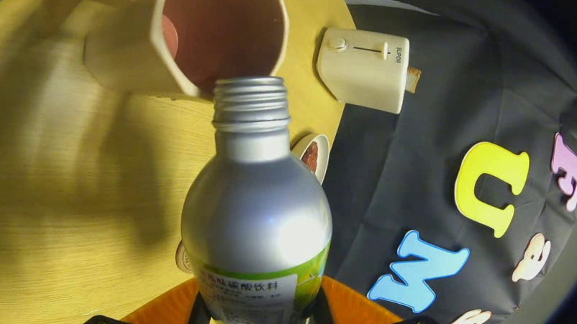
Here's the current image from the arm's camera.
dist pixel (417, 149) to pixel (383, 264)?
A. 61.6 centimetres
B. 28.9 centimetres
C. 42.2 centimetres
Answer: C. 42.2 centimetres
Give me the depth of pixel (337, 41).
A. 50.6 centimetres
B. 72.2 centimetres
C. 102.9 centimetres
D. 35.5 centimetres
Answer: D. 35.5 centimetres
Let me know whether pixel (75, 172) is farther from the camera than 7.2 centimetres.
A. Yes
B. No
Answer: A. Yes
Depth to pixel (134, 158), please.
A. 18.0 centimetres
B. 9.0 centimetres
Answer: A. 18.0 centimetres
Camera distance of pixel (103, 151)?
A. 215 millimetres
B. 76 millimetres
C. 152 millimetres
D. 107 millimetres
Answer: C. 152 millimetres
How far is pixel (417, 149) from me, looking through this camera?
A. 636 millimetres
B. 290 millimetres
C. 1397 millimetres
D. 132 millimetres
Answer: A. 636 millimetres
